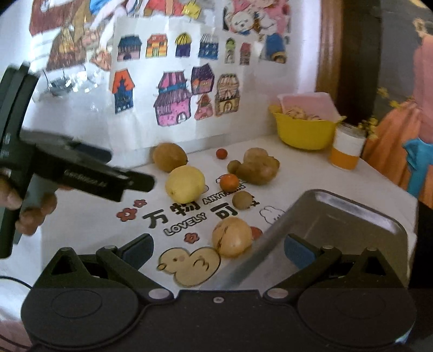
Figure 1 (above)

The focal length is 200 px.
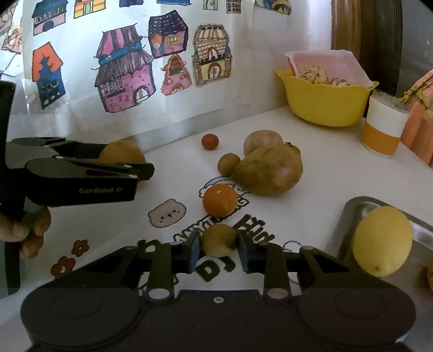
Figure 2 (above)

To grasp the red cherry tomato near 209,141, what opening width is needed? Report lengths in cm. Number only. 2.6
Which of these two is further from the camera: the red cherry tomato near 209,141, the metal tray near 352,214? red cherry tomato
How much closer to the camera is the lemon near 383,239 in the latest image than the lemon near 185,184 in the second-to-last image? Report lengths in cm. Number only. 17.1
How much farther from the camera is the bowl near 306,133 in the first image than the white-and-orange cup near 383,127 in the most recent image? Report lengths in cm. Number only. 21.1
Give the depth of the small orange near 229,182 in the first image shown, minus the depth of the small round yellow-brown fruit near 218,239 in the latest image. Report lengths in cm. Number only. 19.8
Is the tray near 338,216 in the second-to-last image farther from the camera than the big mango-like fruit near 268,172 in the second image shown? Yep
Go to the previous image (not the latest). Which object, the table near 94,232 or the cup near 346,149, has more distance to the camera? cup
